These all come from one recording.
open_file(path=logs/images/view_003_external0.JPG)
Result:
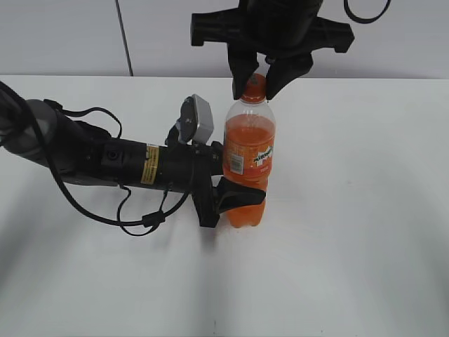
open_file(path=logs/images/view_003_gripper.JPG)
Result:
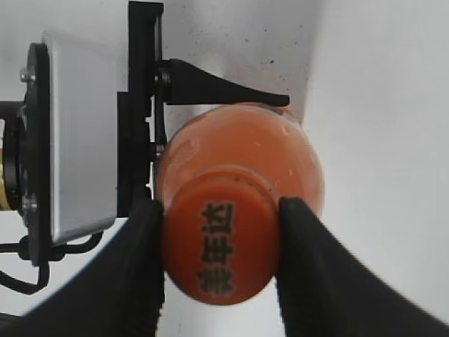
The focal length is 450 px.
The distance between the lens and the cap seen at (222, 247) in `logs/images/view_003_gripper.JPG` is 0.12 meters.
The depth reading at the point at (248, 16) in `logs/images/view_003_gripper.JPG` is 0.35 meters.
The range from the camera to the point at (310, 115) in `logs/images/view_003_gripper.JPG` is 0.36 meters.
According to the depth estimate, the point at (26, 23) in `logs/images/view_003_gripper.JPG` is 0.38 meters from the camera.
